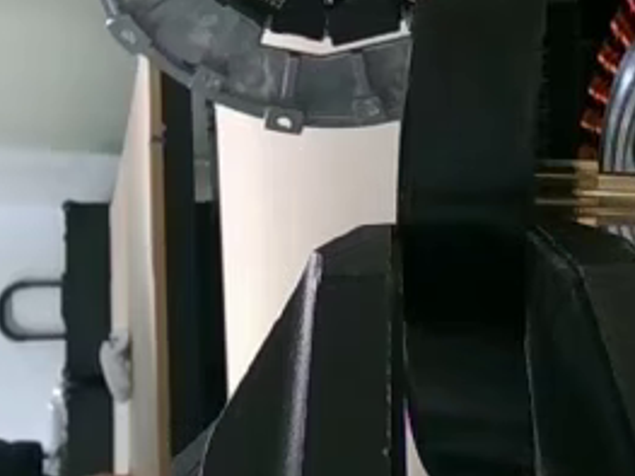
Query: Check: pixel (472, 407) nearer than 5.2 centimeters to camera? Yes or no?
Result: No
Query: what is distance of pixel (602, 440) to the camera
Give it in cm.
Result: Around 7.0 centimeters
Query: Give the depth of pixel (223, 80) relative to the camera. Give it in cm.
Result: Around 18.6 centimeters
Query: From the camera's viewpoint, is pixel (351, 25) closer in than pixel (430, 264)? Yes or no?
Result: No
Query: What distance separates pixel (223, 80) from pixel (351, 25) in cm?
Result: Around 2.8 centimeters
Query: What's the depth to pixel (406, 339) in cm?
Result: Around 9.7 centimeters
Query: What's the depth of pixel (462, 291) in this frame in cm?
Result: Around 9.3 centimeters
